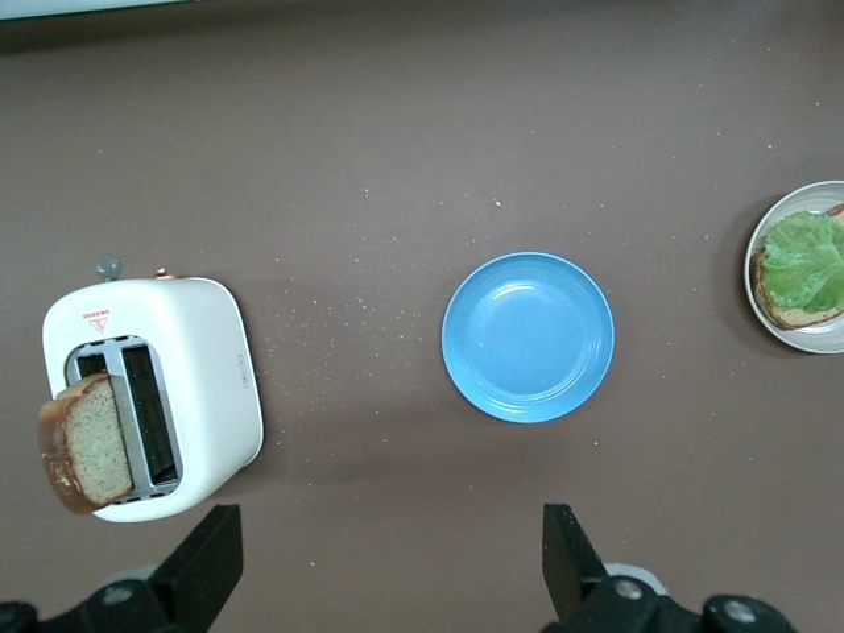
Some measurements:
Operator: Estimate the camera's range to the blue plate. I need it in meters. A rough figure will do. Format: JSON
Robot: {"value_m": 0.60}
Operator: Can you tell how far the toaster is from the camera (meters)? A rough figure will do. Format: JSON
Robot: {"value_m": 0.45}
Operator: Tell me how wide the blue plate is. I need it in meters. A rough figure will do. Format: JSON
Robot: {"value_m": 0.20}
